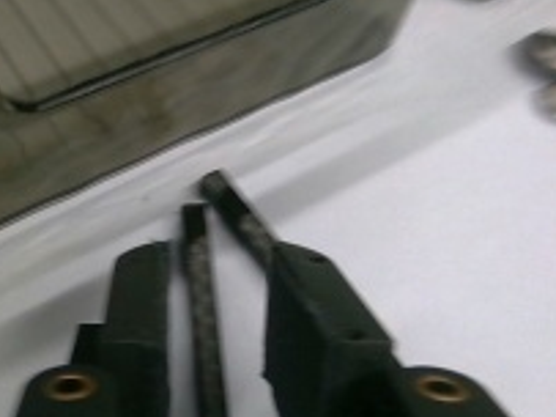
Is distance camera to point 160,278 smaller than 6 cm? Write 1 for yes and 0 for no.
0
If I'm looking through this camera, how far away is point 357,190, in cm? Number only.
15.4
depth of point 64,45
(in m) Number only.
0.101
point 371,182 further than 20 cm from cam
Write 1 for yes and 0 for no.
0
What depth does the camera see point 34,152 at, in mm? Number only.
115
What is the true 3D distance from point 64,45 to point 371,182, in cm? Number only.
8.4
